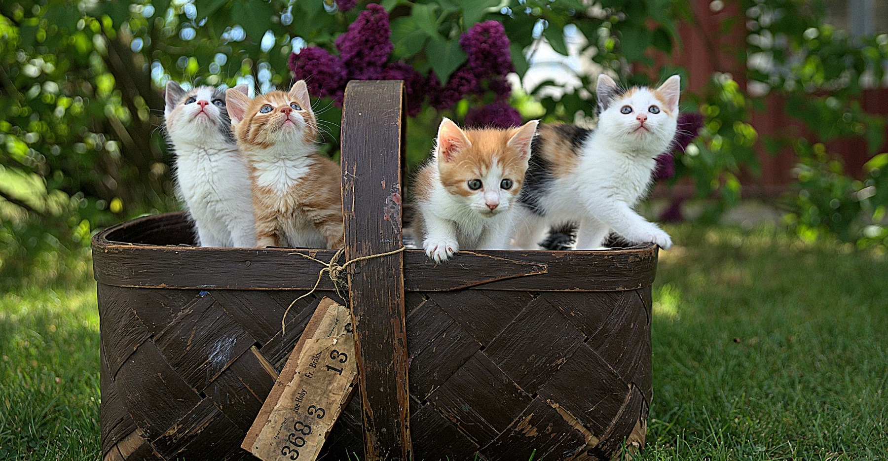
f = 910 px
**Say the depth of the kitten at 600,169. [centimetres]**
73.4 cm from the camera.

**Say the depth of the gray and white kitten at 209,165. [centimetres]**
73.5 cm from the camera.

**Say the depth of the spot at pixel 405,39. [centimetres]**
79.1 cm from the camera.

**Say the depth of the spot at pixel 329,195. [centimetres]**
70.9 cm from the camera.

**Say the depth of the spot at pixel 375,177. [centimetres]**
61.8 cm from the camera.

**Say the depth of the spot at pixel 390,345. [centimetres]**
63.1 cm from the camera.

